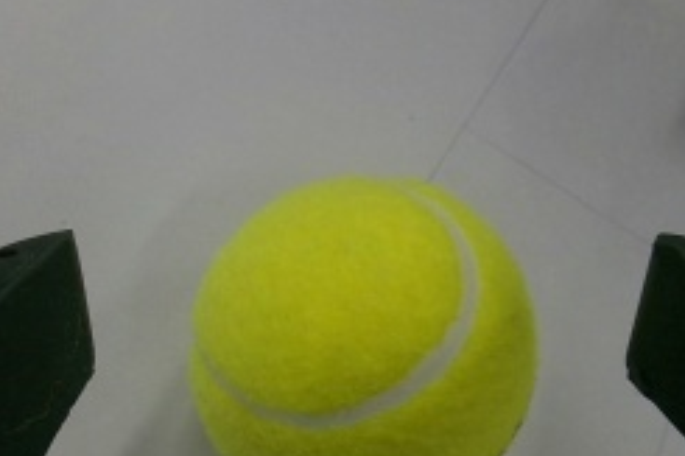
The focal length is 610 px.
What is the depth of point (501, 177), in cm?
18.9
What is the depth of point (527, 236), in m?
0.182
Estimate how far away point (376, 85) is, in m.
0.192
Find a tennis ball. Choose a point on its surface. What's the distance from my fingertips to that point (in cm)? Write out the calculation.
Where the fingertips would meet: at (348, 287), depth ~ 10.8 cm
Tennis ball: at (364, 351), depth ~ 8.9 cm
Forward = object depth - fingertip depth = 8.9 - 10.8 = -1.9 cm
Right of the fingertips ~ 0.2 cm
Down from the fingertips ~ 1.0 cm
Total distance = sqrt(forward**2 + right**2 + down**2) = sqrt((-1.9)**2 + 0.2**2 + 1.0**2) = 2.2 cm
